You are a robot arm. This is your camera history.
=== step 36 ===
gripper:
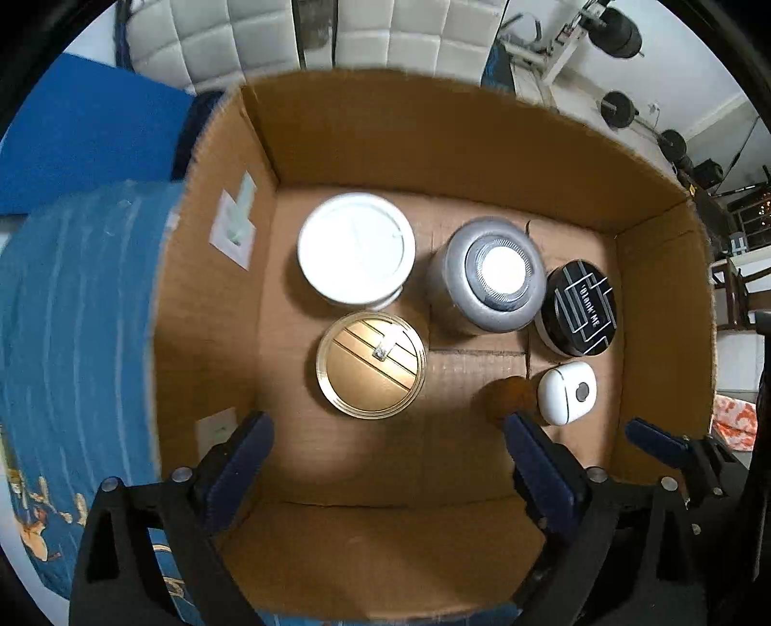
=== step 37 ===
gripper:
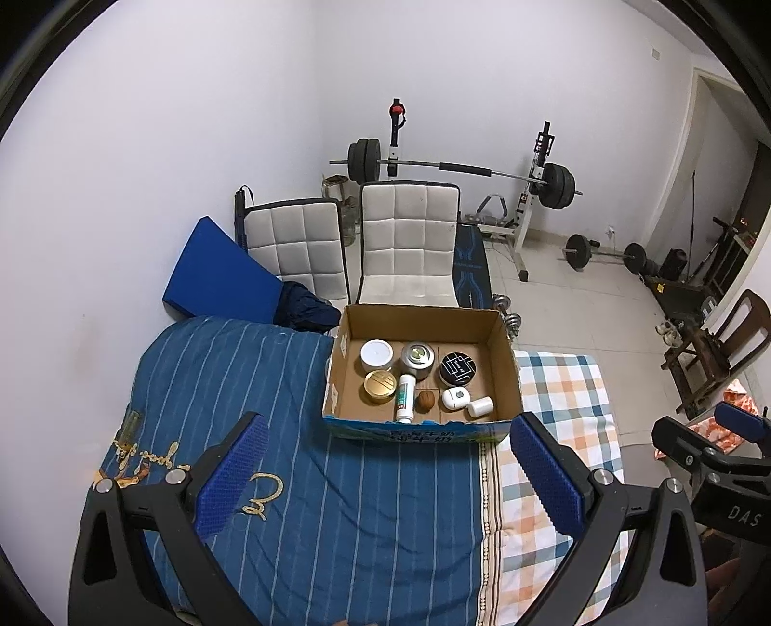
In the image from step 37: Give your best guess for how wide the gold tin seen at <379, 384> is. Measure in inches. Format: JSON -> {"answer_in": 2.5}
